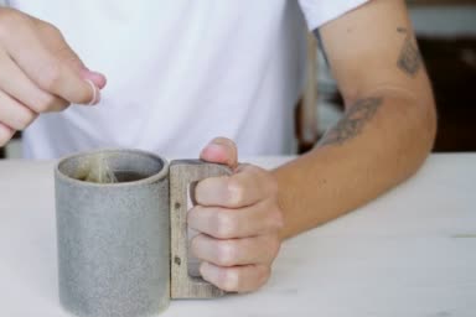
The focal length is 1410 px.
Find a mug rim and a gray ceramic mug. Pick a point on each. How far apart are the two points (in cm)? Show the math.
Mug rim: at (114, 183), depth ≈ 103.0 cm
Gray ceramic mug: at (127, 235), depth ≈ 102.8 cm
Gap in the image plane ≈ 3.9 cm
Depth gap = 103.0 - 102.8 = 0.2 cm
Distance = √(gap in the image plane² + depth gap²) = √(3.9² + 0.2²) = 3.9 cm
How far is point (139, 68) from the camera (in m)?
1.53
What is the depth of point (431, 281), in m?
1.13
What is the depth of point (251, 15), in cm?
154.4
